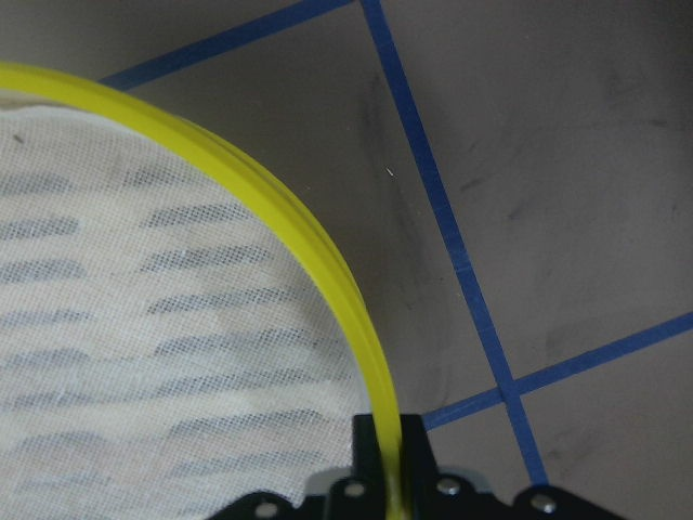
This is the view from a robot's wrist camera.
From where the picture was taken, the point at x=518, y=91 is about 10.8 inches away.
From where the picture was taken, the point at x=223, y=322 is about 6.7 inches away.
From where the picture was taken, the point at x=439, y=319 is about 11.2 inches away.
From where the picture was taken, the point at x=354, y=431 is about 5.7 inches away.
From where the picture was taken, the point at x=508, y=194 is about 11.0 inches away.
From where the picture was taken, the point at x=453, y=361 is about 11.3 inches away.
